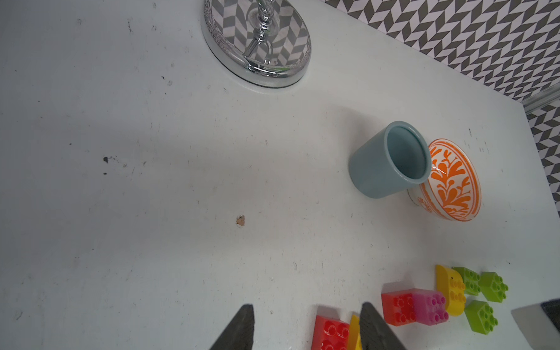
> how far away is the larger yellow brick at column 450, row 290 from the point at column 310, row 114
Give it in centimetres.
From the point at column 310, row 114 to the larger yellow brick at column 450, row 290 it is 30.8 centimeters.
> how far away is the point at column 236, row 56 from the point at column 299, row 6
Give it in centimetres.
From the point at column 299, row 6 to the point at column 236, row 56 it is 19.0 centimeters.
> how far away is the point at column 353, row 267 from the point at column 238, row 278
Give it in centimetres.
From the point at column 238, row 278 to the point at column 353, row 267 it is 14.2 centimeters.
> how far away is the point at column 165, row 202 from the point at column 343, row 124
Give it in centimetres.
From the point at column 343, row 124 to the point at column 165, row 202 it is 25.8 centimeters.
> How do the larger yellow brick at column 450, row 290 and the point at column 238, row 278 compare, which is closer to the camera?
Of the larger yellow brick at column 450, row 290 and the point at column 238, row 278, the one in front from the camera's view is the point at column 238, row 278.
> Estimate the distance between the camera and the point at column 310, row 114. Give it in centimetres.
The estimated depth of the point at column 310, row 114 from the camera is 30.7 centimeters.
